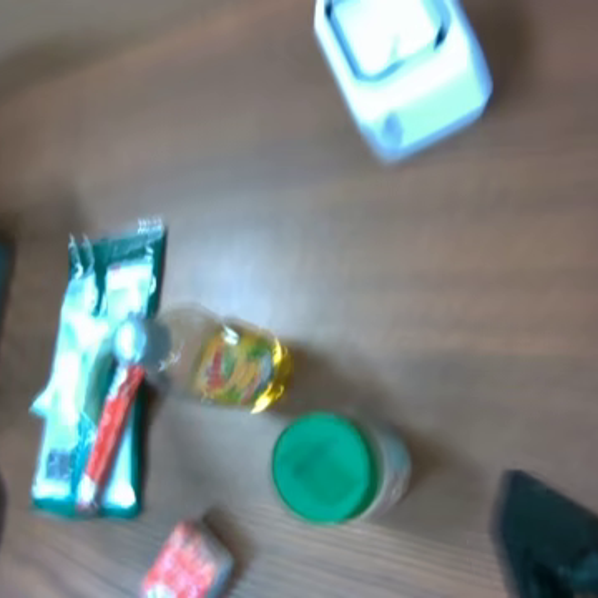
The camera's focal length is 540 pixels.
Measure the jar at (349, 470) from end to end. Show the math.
Actual span ≈ 9.2 cm
Endpoints: (273, 460), (408, 479)
Apparent span = √((408 - 273)² + (479 - 460)²) = 136 px
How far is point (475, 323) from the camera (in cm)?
37.6
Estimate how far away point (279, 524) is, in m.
0.42
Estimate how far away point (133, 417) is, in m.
0.51
